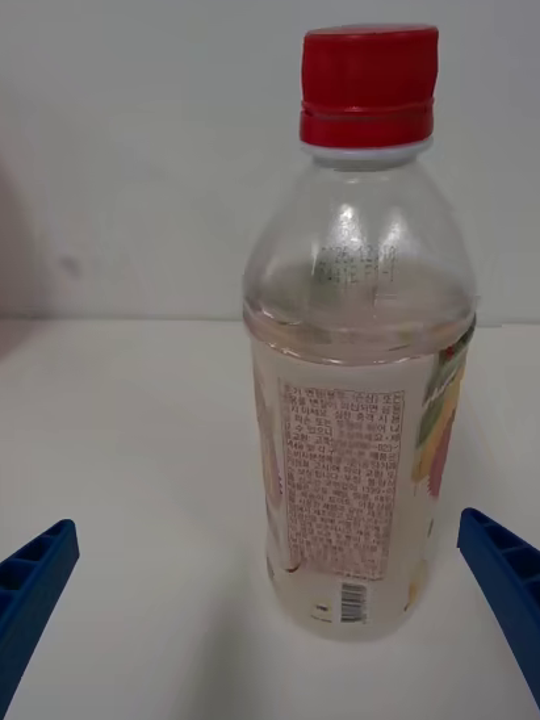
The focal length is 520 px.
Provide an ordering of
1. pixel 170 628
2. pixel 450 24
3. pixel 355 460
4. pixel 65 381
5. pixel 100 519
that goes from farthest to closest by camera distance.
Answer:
pixel 65 381 > pixel 450 24 > pixel 100 519 > pixel 170 628 > pixel 355 460

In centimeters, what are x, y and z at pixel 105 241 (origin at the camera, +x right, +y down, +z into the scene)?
(-13.3, -9.6, 42.0)

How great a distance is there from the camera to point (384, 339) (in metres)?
0.13

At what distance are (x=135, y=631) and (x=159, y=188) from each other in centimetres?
30.2

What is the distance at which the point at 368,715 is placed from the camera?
0.19m

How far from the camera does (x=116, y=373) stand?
38.7 cm

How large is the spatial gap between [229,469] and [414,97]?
0.23 metres

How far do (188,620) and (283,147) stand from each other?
0.30m

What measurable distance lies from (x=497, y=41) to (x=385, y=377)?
28.6 centimetres

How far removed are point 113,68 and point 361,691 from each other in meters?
0.39

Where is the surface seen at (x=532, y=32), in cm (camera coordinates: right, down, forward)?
(15.5, -19.3, 31.1)

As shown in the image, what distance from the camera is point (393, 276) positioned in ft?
0.42

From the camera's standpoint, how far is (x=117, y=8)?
33.0 cm

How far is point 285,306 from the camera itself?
13.8cm

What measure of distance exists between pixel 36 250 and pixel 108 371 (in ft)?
0.43

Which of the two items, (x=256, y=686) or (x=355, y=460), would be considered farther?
(x=256, y=686)

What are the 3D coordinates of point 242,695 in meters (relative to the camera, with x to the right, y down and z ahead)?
(-0.011, 0.132, 0.195)

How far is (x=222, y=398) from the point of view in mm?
355

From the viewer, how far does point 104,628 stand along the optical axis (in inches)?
8.72

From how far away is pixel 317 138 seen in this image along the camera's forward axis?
0.392ft

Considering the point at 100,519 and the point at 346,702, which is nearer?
the point at 346,702

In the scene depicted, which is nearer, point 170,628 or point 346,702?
point 346,702

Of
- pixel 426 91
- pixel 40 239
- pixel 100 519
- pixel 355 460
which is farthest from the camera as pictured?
pixel 40 239
